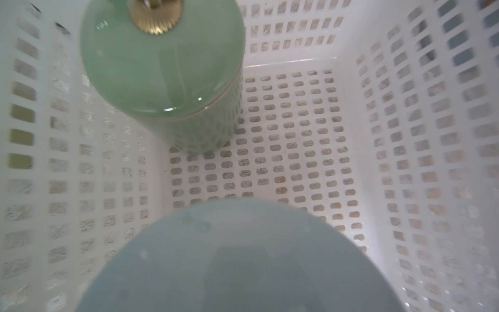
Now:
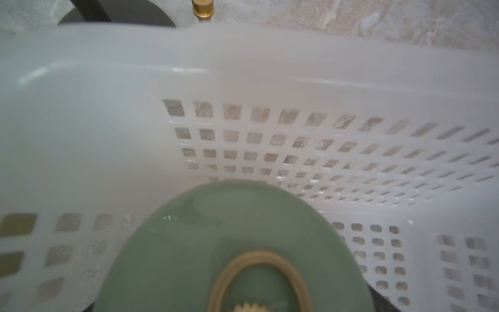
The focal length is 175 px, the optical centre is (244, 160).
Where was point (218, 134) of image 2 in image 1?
out of view
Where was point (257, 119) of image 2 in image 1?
out of view
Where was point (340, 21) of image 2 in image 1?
out of view
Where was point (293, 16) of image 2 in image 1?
out of view
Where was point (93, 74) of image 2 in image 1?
out of view
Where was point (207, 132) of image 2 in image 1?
out of view
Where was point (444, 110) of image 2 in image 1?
out of view
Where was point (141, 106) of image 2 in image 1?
out of view
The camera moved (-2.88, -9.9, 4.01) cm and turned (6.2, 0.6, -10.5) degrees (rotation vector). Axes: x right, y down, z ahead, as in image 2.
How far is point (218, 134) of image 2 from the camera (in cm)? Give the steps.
Match in image 1: out of view, so can't triangulate
Estimated depth ≈ 6.6 cm
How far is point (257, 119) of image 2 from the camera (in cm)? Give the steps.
Match in image 1: out of view, so can't triangulate
Estimated depth ≈ 6.1 cm
